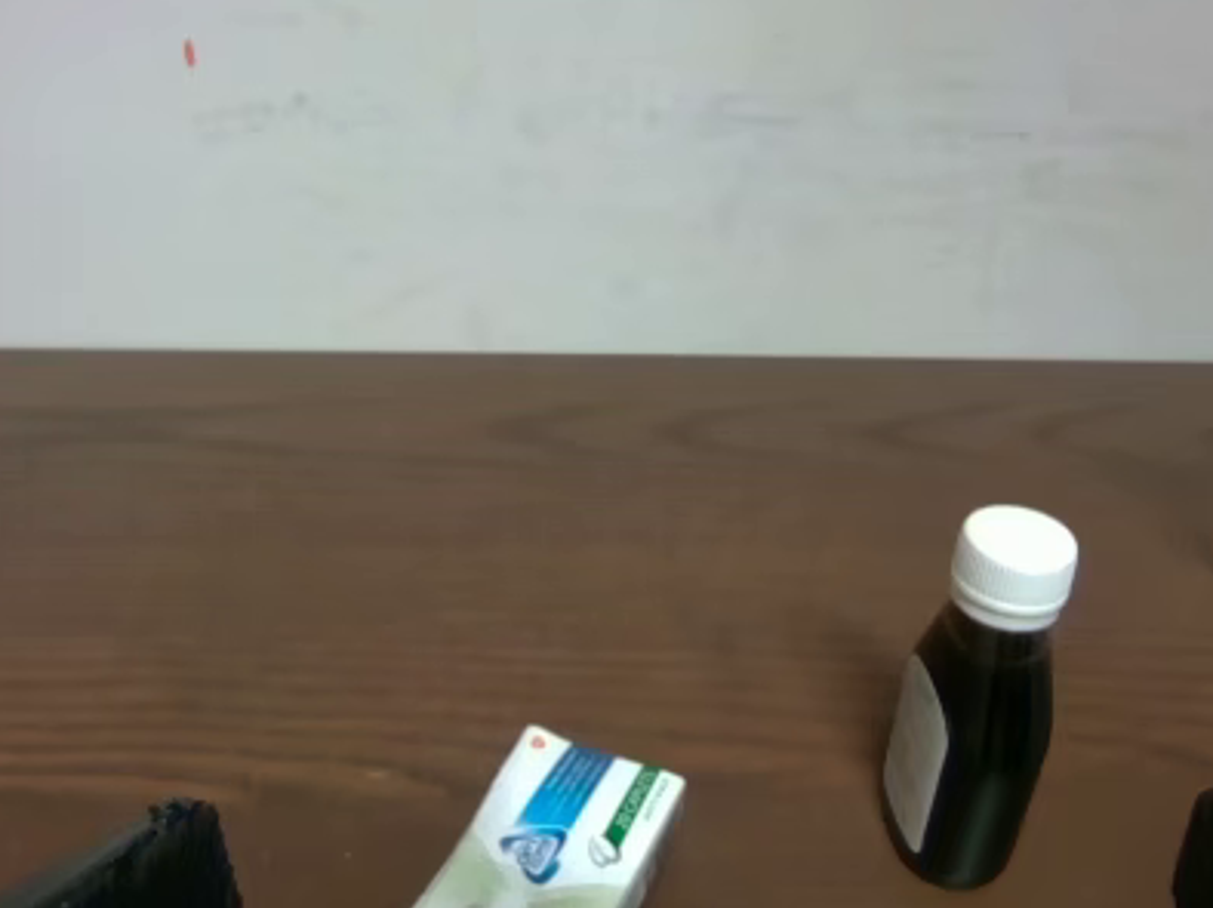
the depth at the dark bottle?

Approximately 0.27 metres.

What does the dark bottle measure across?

Maybe 0.04 metres.

